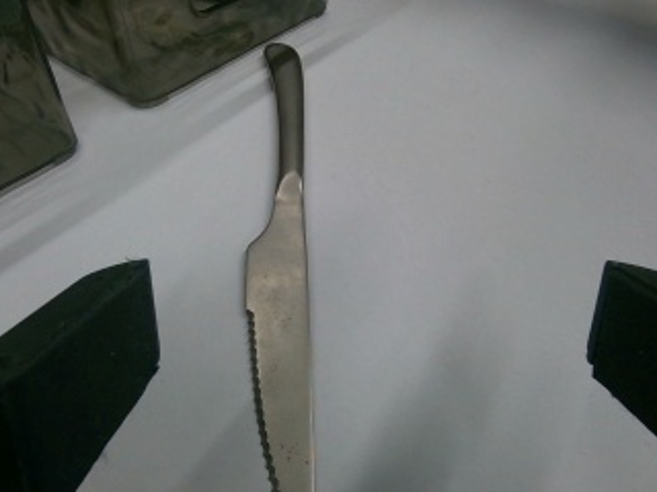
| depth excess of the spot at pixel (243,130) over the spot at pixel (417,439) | 7.8 cm |
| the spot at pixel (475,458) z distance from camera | 12.3 cm |
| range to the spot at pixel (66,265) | 14.8 cm |
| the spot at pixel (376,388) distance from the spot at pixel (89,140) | 15.5 cm |
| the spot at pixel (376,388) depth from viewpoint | 13.3 cm |
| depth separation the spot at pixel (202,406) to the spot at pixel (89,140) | 6.4 cm |
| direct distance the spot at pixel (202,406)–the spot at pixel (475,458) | 7.7 cm |
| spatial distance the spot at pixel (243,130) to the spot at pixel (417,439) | 14.7 cm |
